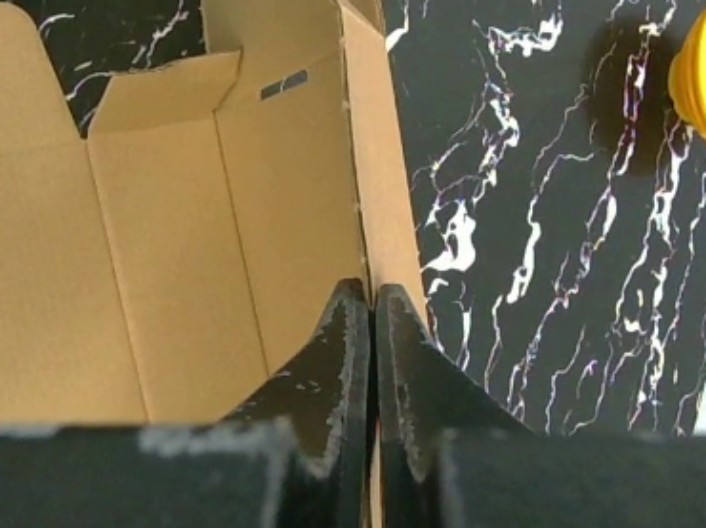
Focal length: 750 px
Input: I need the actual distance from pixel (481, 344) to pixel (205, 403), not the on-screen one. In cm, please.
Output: approximately 16.6 cm
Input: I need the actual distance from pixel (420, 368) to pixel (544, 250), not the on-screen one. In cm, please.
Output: approximately 37.4 cm
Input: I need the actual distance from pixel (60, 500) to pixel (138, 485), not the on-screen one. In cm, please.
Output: approximately 0.3 cm
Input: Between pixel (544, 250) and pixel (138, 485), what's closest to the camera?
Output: pixel (138, 485)
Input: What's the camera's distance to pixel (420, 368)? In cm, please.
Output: approximately 9.9 cm
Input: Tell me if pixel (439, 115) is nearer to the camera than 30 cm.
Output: nope
